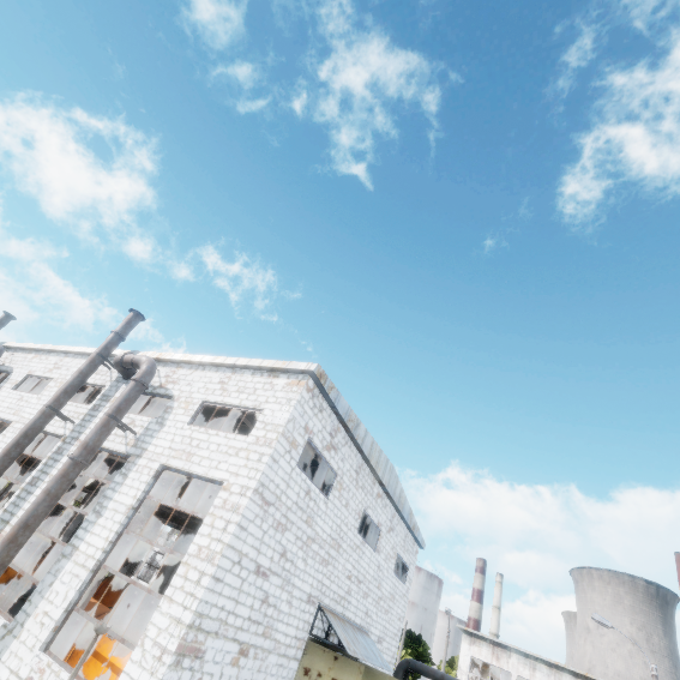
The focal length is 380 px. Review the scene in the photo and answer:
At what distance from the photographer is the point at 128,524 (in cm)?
1165

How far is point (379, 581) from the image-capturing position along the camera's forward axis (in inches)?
761

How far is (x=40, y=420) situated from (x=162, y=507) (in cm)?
2174

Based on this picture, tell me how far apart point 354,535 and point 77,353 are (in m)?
16.7

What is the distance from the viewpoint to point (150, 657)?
28.4 ft

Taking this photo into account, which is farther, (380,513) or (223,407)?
(380,513)

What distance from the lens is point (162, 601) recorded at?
9450 millimetres

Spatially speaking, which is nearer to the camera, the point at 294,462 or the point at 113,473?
the point at 294,462

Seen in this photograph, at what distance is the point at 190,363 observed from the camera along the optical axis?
627 inches

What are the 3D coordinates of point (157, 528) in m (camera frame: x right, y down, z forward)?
(-15.79, 16.41, 32.97)

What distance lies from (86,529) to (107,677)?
422 cm

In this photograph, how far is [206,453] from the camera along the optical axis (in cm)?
1226

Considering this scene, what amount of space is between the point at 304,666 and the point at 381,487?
7.83 metres

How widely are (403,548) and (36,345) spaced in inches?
961

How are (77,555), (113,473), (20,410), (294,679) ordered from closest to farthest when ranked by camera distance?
(77,555) < (294,679) < (20,410) < (113,473)

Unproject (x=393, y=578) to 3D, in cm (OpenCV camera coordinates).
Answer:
(296, 1326, 2120)

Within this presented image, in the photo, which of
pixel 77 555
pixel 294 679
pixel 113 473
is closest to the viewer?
pixel 77 555

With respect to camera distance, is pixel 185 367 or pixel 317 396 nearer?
pixel 317 396

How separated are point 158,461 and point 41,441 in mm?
9540

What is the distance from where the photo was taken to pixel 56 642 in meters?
10.6

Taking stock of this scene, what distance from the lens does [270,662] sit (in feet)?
38.2

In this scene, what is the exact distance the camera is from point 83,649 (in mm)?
12017

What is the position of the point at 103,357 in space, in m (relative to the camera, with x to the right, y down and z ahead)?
(-10.54, 0.86, 16.97)
